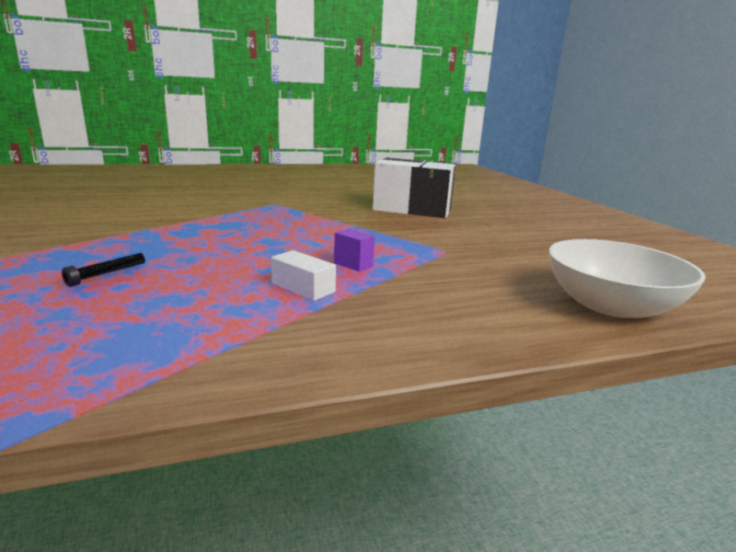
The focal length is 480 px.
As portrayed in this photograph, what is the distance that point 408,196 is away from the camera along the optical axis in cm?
73.4

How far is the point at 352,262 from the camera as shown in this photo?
50.4 centimetres

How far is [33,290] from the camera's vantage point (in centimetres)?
42.4

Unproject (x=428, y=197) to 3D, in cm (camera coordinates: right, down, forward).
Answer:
(9.2, -12.0, 72.6)

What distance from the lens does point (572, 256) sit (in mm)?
492

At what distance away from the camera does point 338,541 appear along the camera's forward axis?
3.421ft

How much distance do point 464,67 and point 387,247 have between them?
808 millimetres

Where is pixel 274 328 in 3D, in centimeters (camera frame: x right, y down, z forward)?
(-7.4, 4.2, 37.9)

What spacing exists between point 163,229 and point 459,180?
64.9 centimetres

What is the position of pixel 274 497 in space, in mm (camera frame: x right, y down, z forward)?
(-224, 531, 1145)

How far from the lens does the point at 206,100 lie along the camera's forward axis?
3.422ft

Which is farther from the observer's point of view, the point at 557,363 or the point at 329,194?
the point at 329,194

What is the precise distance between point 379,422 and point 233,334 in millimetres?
133

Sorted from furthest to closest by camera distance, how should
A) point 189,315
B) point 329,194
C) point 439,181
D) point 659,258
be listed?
point 329,194
point 439,181
point 659,258
point 189,315

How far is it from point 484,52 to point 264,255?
939 millimetres

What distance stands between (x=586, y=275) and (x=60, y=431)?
389 millimetres

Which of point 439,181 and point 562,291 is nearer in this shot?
point 562,291

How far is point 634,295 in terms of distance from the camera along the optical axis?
15.26 inches

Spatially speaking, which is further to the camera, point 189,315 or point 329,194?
point 329,194

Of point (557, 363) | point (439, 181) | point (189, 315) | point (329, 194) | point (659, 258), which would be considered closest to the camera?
point (557, 363)

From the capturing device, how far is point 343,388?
310mm

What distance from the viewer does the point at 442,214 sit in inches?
28.68

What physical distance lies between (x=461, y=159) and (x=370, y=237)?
862 mm
